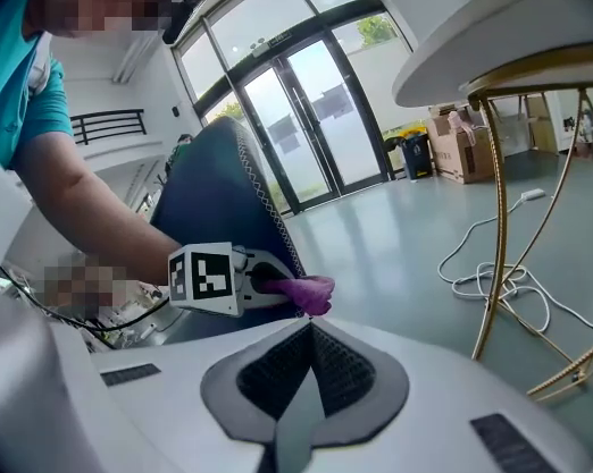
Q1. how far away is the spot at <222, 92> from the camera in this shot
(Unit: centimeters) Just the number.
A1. 231.6

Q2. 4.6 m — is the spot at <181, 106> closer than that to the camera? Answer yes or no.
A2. yes

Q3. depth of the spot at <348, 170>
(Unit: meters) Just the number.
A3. 2.398

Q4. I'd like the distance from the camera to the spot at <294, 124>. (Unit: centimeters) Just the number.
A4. 231.6

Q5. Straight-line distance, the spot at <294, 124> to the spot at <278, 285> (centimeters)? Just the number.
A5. 269.1

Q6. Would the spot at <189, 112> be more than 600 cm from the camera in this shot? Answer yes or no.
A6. no

